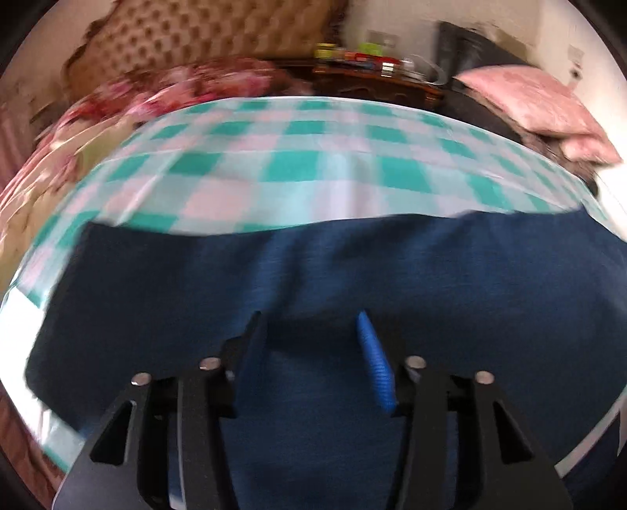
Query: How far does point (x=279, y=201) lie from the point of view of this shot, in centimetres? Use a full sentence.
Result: In this image, the depth of point (x=279, y=201) is roughly 19.5 cm.
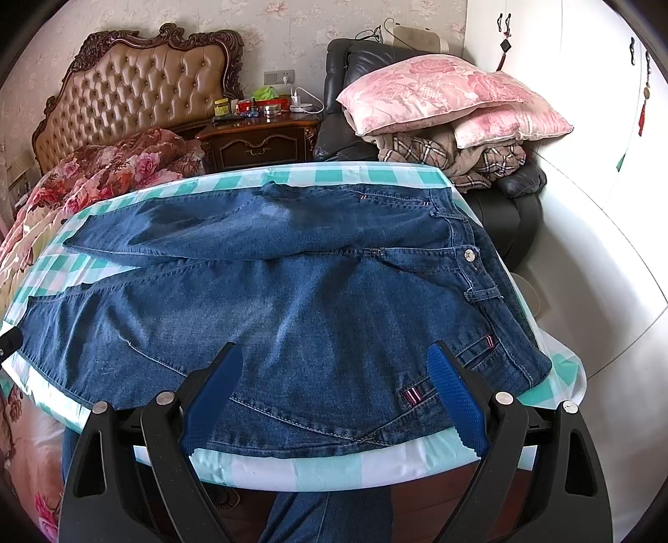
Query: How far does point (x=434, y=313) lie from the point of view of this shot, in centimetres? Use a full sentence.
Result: In this image, the depth of point (x=434, y=313) is roughly 26.3 cm.
